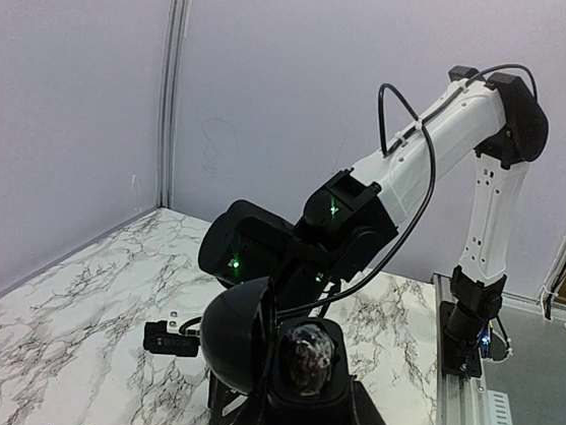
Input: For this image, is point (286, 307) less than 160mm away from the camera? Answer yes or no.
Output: no
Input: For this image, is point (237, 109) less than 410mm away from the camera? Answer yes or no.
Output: no
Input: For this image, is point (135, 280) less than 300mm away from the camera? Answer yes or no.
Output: no
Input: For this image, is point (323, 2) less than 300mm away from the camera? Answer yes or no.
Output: no
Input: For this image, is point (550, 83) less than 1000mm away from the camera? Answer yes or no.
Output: yes
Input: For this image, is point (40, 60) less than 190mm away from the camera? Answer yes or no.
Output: no
